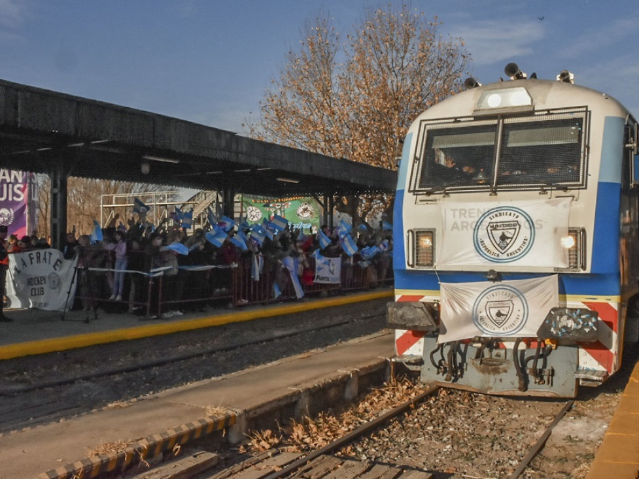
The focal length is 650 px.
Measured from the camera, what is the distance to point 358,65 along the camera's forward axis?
28.2 metres

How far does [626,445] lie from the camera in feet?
17.5

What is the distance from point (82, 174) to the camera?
56.6 ft

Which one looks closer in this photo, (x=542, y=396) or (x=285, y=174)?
(x=542, y=396)

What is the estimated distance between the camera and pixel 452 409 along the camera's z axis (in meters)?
7.63

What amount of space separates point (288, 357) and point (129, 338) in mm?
2652

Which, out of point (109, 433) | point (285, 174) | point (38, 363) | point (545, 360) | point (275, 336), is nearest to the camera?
point (109, 433)

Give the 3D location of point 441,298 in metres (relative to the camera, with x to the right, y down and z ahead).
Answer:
(1.36, 0.66, 7.26)

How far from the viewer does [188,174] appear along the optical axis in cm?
1751

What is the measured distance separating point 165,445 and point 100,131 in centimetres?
716

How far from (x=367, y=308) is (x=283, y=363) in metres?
8.31

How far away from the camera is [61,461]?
5003 millimetres

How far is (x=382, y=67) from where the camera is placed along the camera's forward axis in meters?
27.9

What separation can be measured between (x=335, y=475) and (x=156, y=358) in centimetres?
578

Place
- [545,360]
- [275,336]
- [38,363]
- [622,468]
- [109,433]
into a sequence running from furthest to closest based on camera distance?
[275,336], [38,363], [545,360], [109,433], [622,468]

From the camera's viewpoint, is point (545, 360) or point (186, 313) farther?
point (186, 313)

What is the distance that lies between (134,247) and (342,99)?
17.4 metres

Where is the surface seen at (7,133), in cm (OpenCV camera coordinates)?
(-545, -185, 1136)

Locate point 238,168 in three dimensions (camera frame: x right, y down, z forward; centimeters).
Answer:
(-204, -180, 1636)

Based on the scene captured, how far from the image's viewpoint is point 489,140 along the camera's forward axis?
295 inches

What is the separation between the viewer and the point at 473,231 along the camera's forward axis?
7087 millimetres

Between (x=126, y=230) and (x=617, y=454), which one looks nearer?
(x=617, y=454)

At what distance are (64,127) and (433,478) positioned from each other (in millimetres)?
8122
